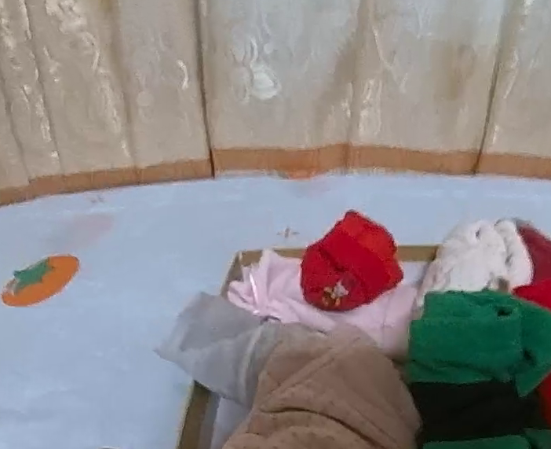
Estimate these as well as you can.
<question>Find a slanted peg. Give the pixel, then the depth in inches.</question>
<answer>not in the image</answer>
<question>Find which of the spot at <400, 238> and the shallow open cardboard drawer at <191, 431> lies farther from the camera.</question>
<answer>spot at <400, 238></answer>
